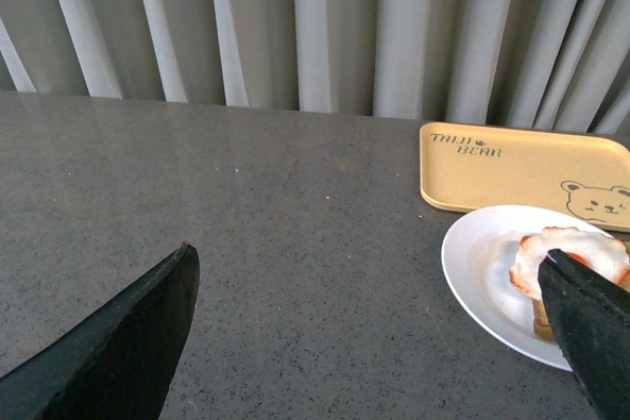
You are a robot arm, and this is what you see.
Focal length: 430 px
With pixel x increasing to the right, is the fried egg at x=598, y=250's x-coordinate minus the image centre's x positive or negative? Positive
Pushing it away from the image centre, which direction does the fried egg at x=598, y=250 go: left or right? Right
